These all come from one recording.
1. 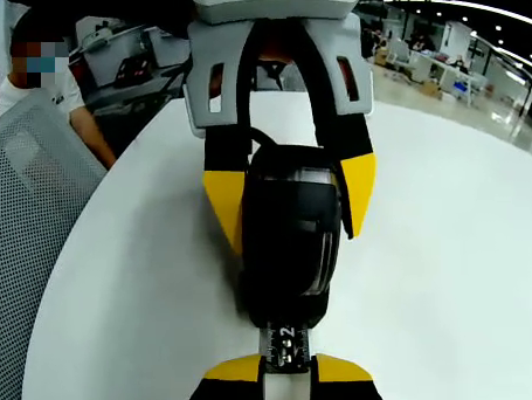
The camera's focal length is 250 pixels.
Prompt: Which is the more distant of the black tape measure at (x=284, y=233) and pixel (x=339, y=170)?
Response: pixel (x=339, y=170)

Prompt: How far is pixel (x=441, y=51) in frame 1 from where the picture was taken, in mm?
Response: 3179 mm

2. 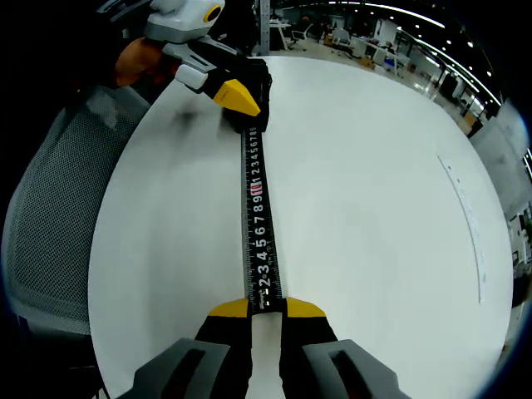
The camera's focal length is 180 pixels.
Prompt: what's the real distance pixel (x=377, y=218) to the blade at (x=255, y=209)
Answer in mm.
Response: 119 mm

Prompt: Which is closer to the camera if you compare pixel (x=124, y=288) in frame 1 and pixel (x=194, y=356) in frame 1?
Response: pixel (x=194, y=356) in frame 1

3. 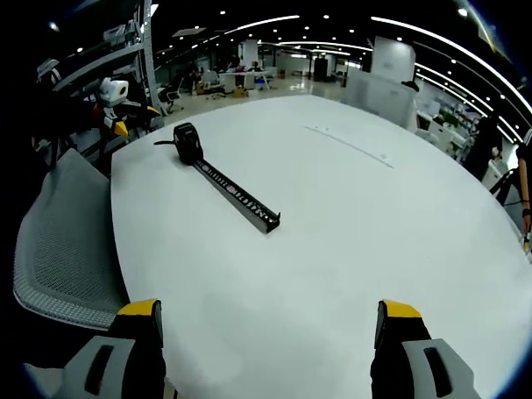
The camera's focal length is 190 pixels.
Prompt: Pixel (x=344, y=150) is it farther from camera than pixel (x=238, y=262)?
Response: yes

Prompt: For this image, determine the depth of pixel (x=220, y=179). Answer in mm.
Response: 315 mm

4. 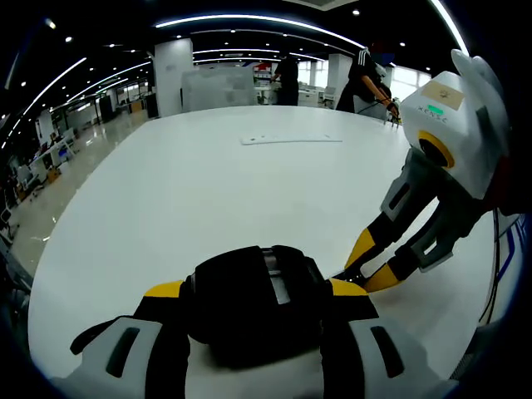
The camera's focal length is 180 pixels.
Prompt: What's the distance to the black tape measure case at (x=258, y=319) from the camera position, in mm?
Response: 67 mm

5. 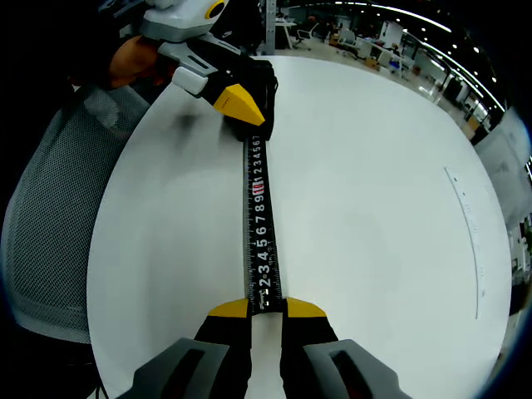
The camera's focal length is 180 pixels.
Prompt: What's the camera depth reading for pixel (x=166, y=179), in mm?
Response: 164 mm

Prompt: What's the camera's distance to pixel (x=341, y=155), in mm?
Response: 177 mm

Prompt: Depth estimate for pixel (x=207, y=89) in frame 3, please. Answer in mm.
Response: 3951 mm

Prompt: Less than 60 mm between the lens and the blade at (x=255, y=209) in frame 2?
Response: no

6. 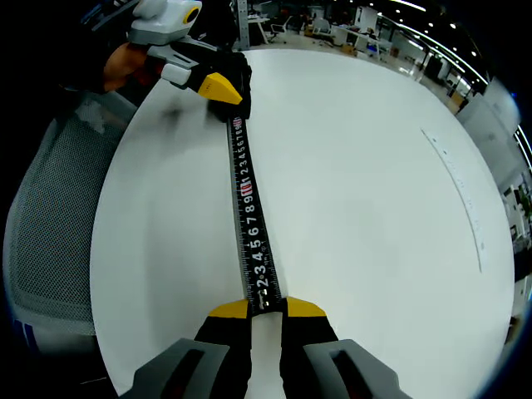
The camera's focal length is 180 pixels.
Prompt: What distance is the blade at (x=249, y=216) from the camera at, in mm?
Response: 136 mm

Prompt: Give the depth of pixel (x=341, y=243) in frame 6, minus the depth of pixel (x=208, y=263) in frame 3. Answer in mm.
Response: -69 mm

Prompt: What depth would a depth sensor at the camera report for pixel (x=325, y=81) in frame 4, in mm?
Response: 4813 mm

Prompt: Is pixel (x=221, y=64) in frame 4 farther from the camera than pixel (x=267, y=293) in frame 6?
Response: yes

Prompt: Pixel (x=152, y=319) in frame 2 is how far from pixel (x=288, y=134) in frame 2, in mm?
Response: 240 mm

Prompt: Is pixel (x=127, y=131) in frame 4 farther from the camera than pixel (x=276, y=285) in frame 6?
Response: yes

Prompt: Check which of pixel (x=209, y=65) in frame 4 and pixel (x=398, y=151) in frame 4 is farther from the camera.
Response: pixel (x=209, y=65) in frame 4

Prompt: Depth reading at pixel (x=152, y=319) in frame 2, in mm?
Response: 111 mm

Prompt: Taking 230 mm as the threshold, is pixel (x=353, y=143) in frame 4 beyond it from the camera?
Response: yes

